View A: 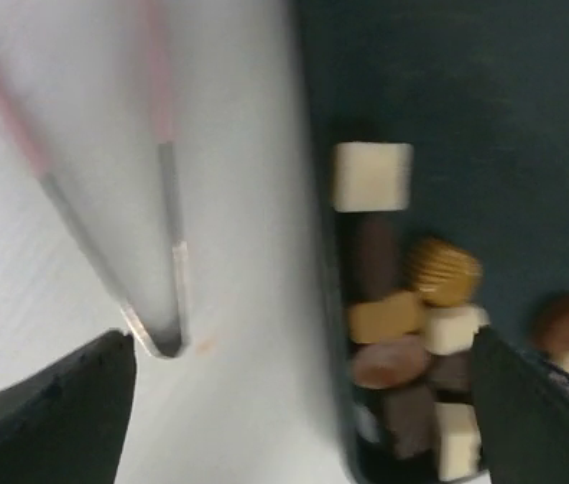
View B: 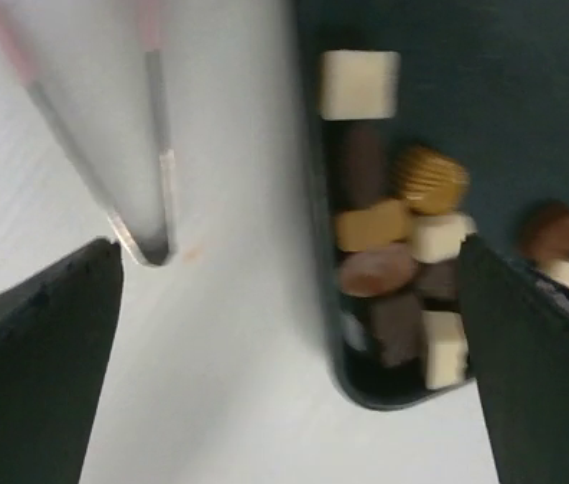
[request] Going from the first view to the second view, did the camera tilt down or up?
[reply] down
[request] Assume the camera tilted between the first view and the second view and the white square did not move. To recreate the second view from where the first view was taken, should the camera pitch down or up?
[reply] down
